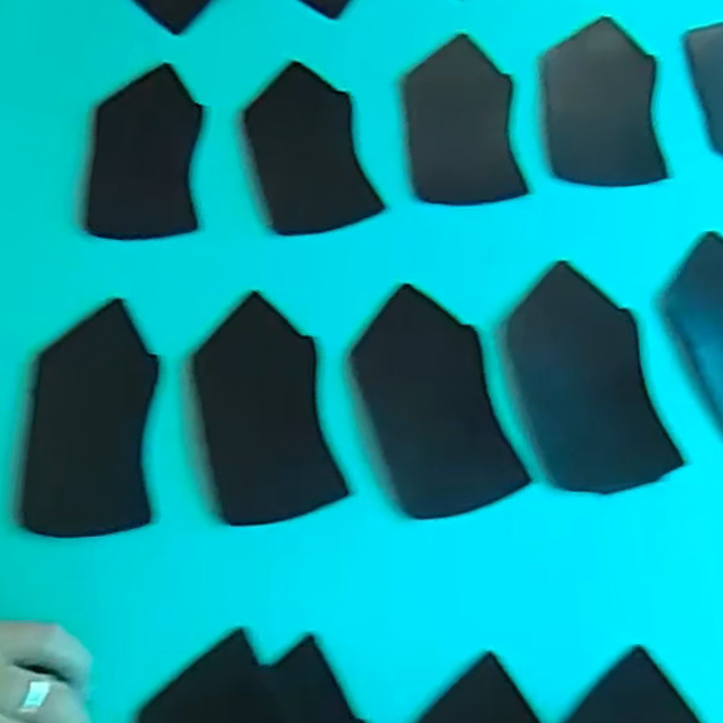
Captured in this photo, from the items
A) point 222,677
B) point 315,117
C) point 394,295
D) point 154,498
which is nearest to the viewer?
point 222,677

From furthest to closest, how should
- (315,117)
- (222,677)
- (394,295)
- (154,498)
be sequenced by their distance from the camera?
1. (315,117)
2. (394,295)
3. (154,498)
4. (222,677)

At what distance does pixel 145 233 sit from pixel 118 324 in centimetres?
6.1

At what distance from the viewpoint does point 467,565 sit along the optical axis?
16.22 inches

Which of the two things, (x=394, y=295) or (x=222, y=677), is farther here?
(x=394, y=295)

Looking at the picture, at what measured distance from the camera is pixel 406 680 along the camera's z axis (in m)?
0.387

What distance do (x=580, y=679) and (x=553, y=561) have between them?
0.056m

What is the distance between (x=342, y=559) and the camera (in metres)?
0.415

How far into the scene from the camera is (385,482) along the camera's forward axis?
43.3 cm

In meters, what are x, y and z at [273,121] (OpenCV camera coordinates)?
(-0.057, -0.156, 0.557)

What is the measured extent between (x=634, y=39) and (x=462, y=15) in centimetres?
11.5

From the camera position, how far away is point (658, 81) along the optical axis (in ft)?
1.759

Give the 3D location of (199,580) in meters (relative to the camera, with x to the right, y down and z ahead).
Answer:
(-0.080, 0.108, 0.417)

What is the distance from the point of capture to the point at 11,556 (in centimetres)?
42.6

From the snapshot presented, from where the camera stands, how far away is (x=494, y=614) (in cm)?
40.2

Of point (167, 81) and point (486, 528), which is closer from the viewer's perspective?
point (486, 528)

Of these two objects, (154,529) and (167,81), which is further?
(167,81)

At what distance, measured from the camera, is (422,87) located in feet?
1.859

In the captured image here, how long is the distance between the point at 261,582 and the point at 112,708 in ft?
0.285

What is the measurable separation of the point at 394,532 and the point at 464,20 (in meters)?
0.352

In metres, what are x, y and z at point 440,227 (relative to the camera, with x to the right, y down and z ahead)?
(0.047, -0.079, 0.499)

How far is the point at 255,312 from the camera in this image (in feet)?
1.570

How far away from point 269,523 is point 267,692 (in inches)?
3.17
